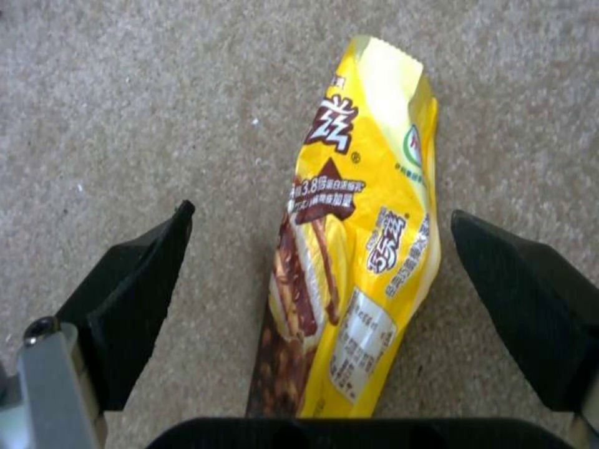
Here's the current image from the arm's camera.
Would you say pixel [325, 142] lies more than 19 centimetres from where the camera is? No
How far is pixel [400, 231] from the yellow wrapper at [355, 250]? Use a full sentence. The direct distance between pixel [400, 231] and the yellow wrapper at [355, 250] works out to 1.7 centimetres.
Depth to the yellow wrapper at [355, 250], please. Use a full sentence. By my estimate, the yellow wrapper at [355, 250] is 11.6 centimetres from the camera.
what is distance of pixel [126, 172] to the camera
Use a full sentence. The camera is separated from pixel [126, 172] by 17.7 centimetres.
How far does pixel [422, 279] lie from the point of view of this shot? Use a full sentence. The camera sees pixel [422, 279] at a depth of 11.5 centimetres.
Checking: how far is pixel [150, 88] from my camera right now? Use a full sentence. Pixel [150, 88] is at a depth of 18.2 centimetres.
